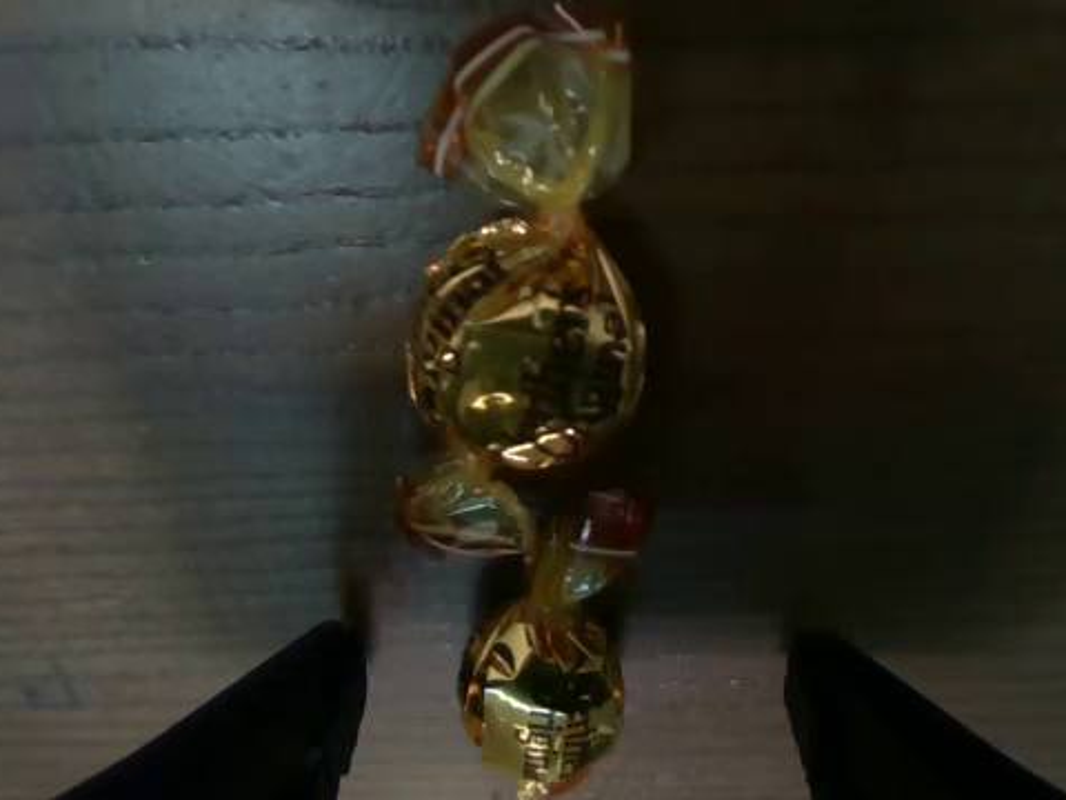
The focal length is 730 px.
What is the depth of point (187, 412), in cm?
8.2
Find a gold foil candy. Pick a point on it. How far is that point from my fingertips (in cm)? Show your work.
Where the fingertips would meet: at (586, 630), depth ≈ 9.9 cm
Gold foil candy: at (527, 352), depth ≈ 6.5 cm
Forward = object depth - fingertip depth = 6.5 - 9.9 = -3.4 cm
Right of the fingertips ≈ -0.5 cm
Down from the fingertips ≈ -3.5 cm
Distance = sqrt(forward^2 + right^2 + down^2) = sqrt((-3.4)^2 + (-0.5)^2 + (-3.5)^2) = 4.9 cm
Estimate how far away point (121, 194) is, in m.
0.070
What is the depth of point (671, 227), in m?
0.073
